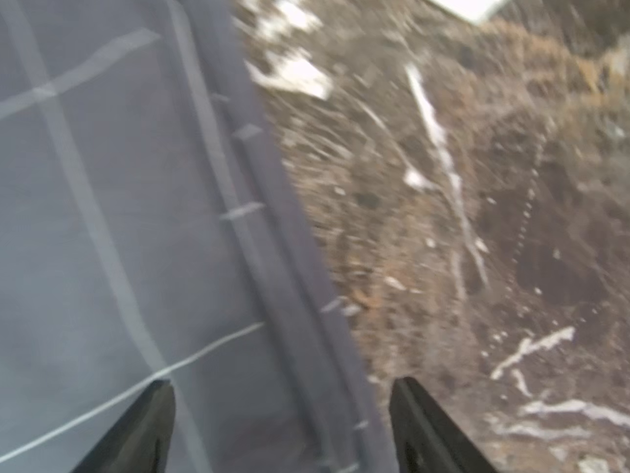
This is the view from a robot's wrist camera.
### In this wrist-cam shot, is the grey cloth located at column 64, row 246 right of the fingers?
no

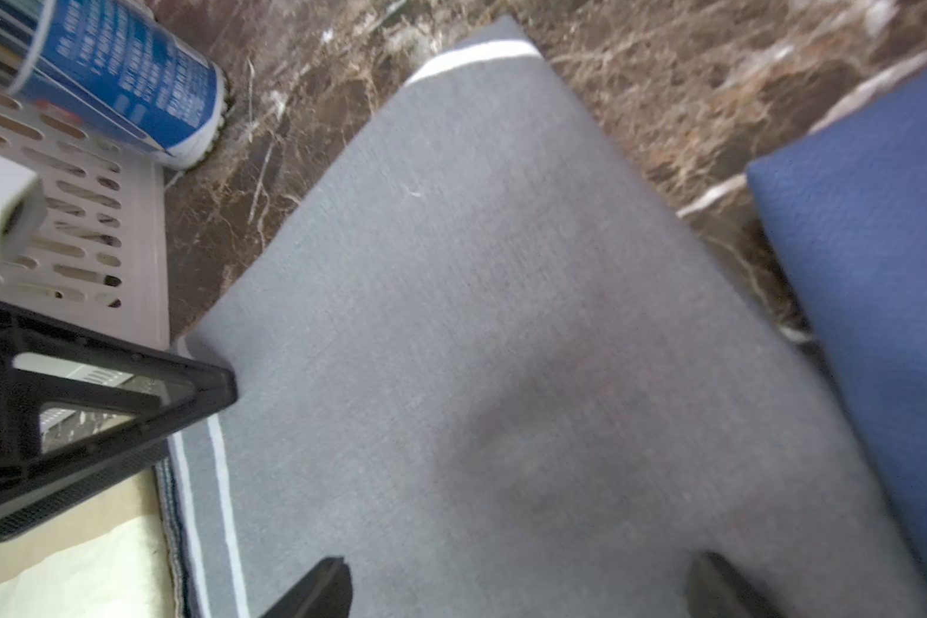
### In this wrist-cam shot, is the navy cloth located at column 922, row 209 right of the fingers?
yes

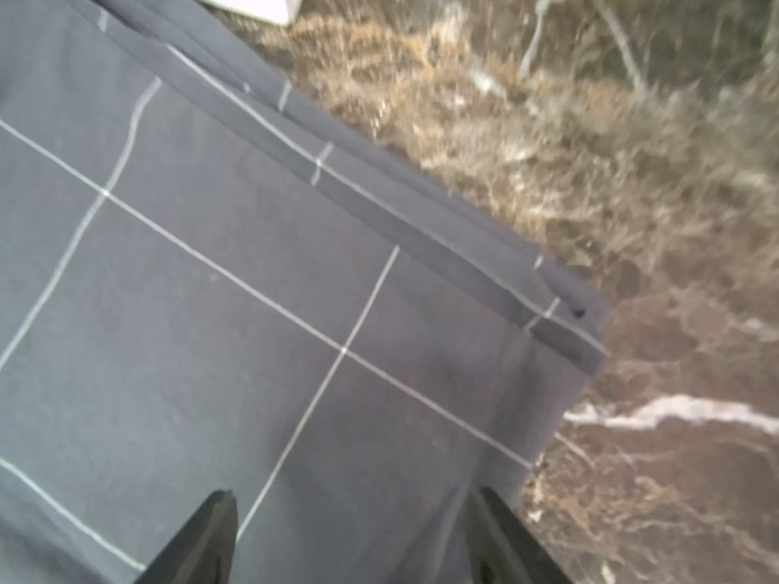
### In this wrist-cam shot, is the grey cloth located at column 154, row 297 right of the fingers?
no

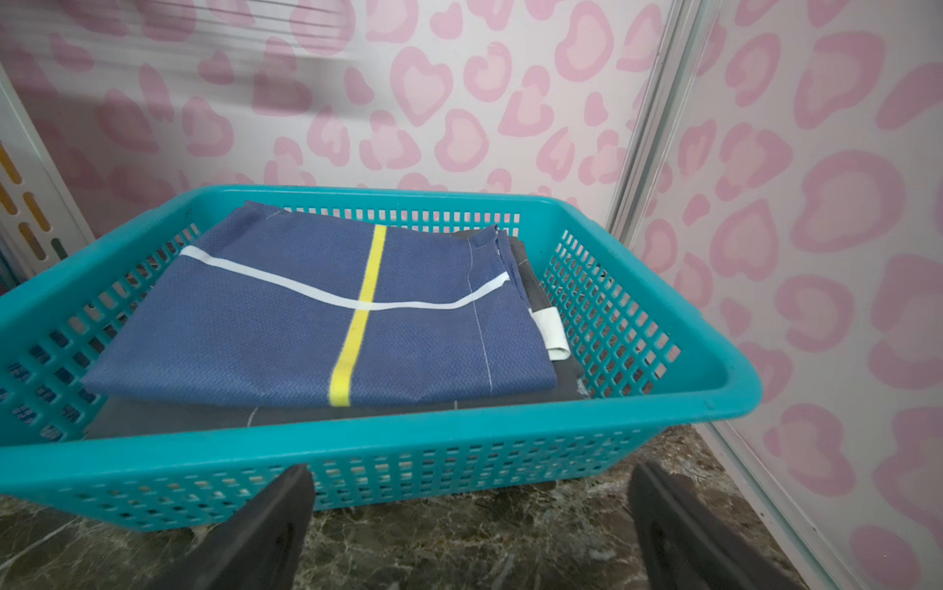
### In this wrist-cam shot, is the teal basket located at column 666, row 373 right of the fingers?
yes

